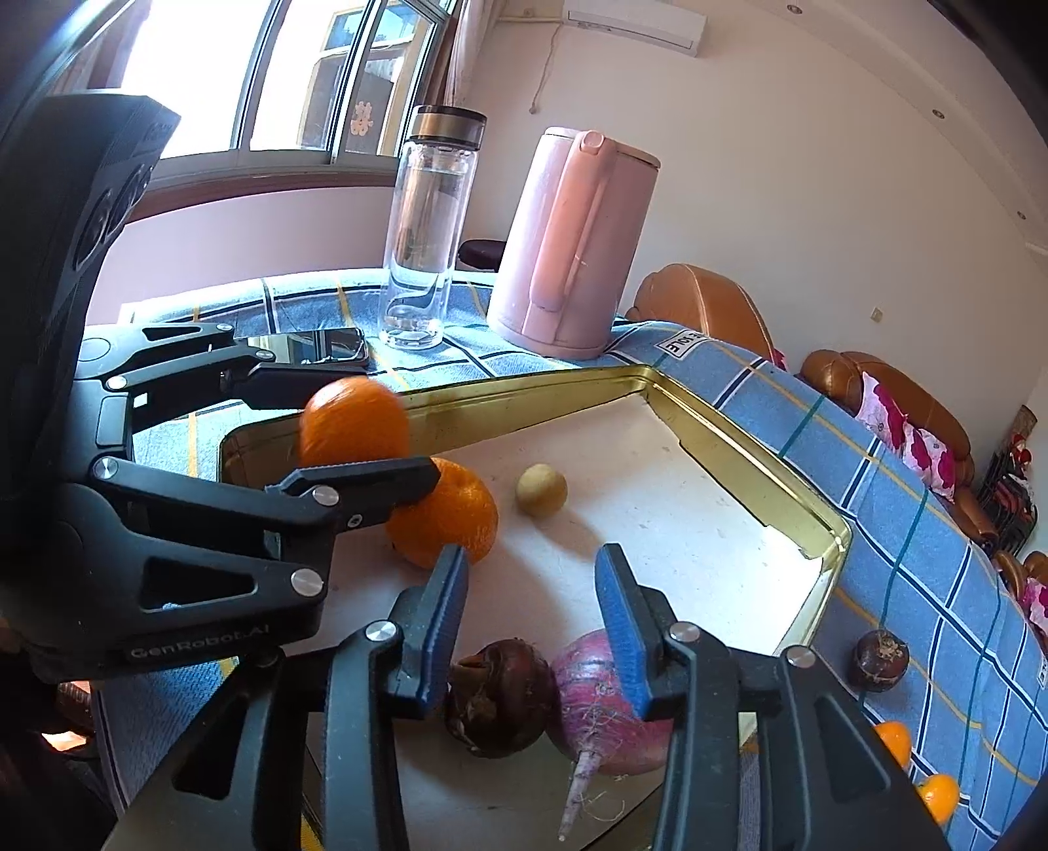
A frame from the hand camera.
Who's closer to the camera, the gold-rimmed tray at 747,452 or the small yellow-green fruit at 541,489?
the small yellow-green fruit
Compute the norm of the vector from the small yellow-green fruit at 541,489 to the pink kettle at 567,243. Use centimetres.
approx. 20.2 centimetres
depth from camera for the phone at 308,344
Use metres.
approx. 0.289 metres
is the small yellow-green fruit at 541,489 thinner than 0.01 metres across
nope
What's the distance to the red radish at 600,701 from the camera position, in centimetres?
approx. 9.3 centimetres
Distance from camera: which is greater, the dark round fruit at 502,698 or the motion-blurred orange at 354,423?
the motion-blurred orange
